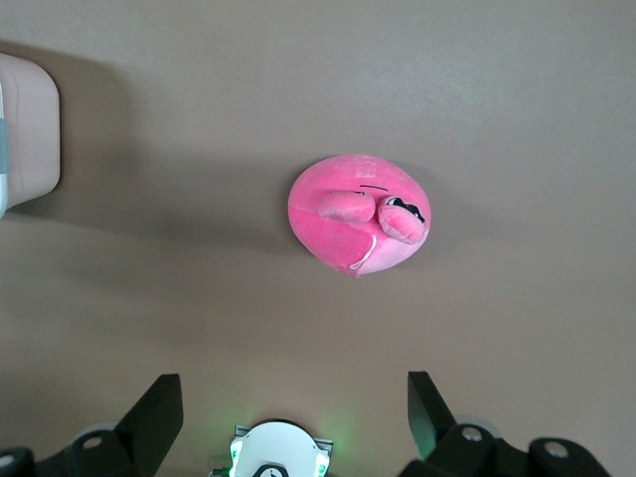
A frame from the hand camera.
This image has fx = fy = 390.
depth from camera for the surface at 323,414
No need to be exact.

Approx. 70 centimeters

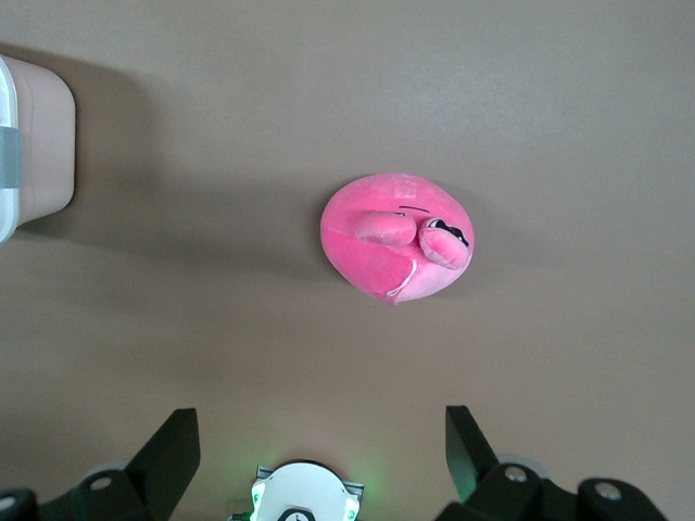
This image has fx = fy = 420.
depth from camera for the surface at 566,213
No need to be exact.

Approx. 56 centimeters

